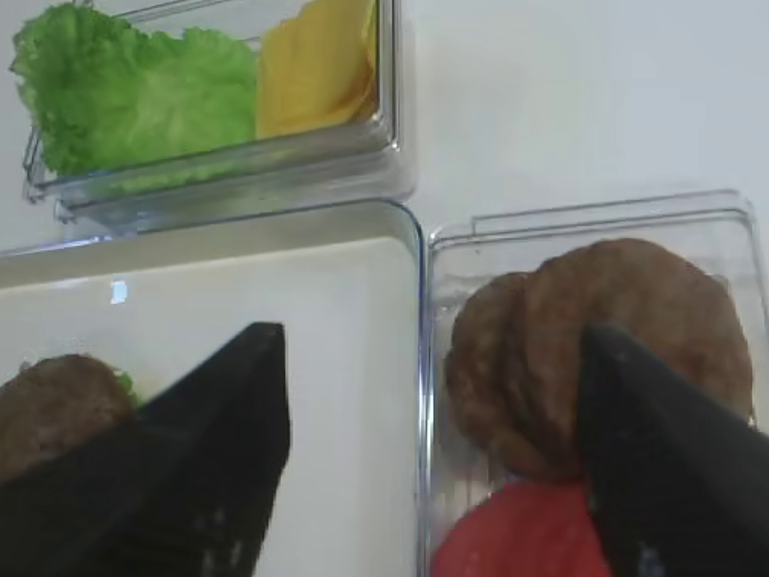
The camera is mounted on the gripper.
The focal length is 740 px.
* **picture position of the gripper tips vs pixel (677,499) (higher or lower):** Higher.
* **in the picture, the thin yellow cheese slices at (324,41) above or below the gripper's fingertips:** Above.
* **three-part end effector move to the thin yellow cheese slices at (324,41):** Left 57 mm; up 12 mm; forward 306 mm.
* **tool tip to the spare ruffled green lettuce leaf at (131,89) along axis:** 327 mm.
